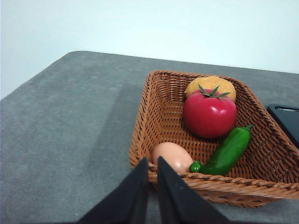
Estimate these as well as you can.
Query: Please estimate how far the egg @ 171,156 lies ahead of the gripper tips along its pointing axis. Reply in plain English.
Result: The egg @ 171,156 lies ahead of the gripper tips, along the gripper axis, by 4.3 in.
Query: What lateral offset separates the egg @ 171,156 from the gripper's fingertips? Reply in plain English.
Result: The arm's lateral step to align the jaws with the egg @ 171,156 is 0.8 in right.
Query: For alignment with the green cucumber @ 227,150, is a left correction of the hand required? Reply YES or NO.
Result: NO
Query: Left or right: where is the red tomato @ 209,113 relative to the jaws? Reply in plain English.
Result: The lateral correction needed for the red tomato @ 209,113 is to the right.
Query: Are the gripper and the brown wicker basket @ 156,112 aligned to within 0.9 in? Reply YES or NO.
Result: NO
Query: How far ahead of the fingertips, along the approach axis, is the brown wicker basket @ 156,112? Reply in plain English.
Result: Along the gripper's pointing direction, the brown wicker basket @ 156,112 lies ahead of the fingertips by 8.8 in.
